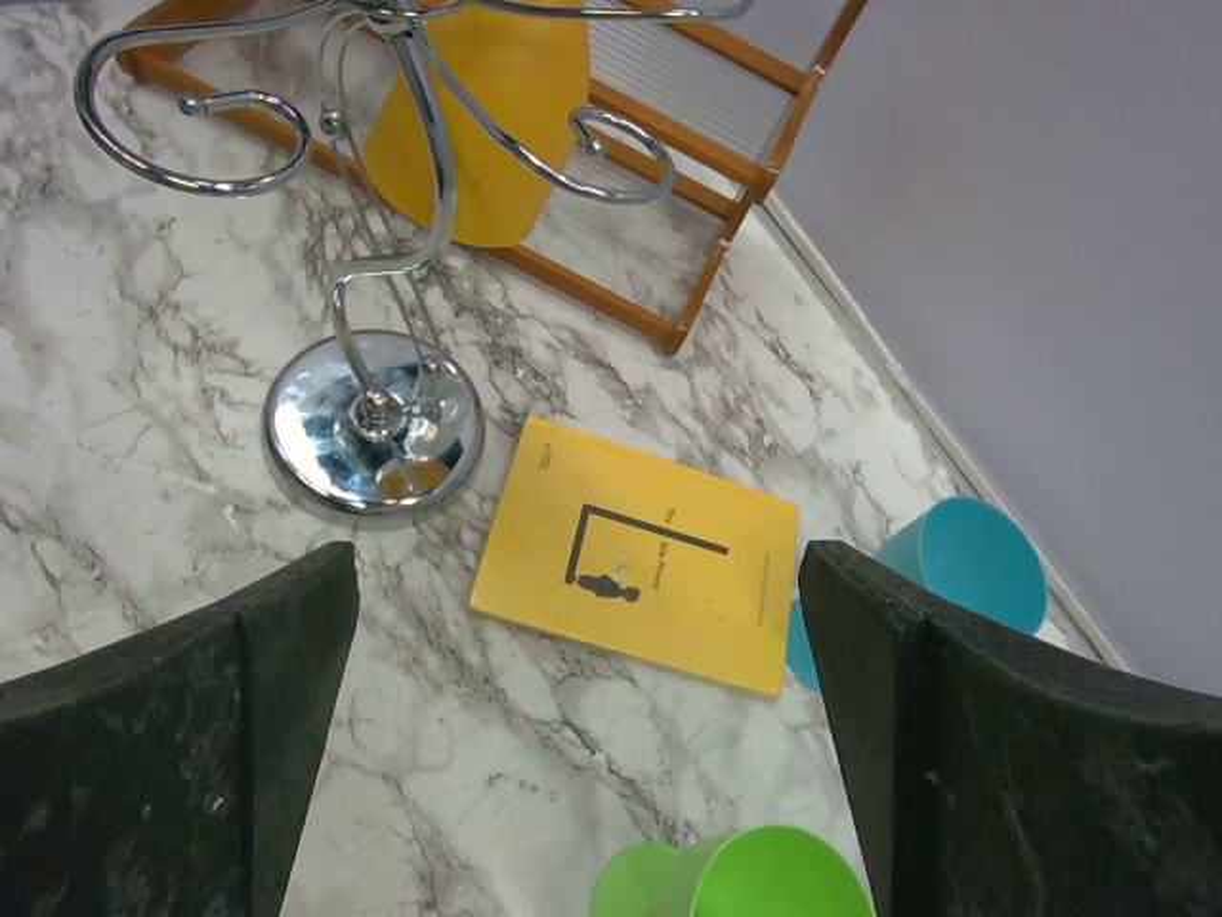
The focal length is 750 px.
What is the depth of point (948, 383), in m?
0.67
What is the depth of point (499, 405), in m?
0.56
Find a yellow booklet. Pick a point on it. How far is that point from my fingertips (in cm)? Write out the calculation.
Where the fingertips would meet: pixel (580, 554), depth ~ 14.9 cm
Yellow booklet: pixel (631, 553), depth ~ 51.5 cm
Forward = object depth - fingertip depth = 51.5 - 14.9 = 36.6 cm
Right of the fingertips ~ 1.8 cm
Down from the fingertips ~ 4.4 cm
Total distance = sqrt(forward**2 + right**2 + down**2) = sqrt(36.6**2 + 1.8**2 + 4.4**2) = 36.9 cm
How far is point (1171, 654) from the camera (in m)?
0.59
